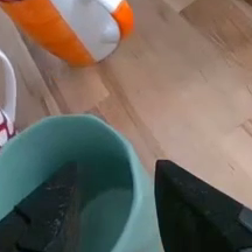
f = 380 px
Range to the surface at (104, 205) in mm? Just the number.
Answer: 264
Range to the surface at (3, 161) in mm? Just the number.
Answer: 201
Range to the surface at (43, 216) in mm? Just the number.
Answer: 70
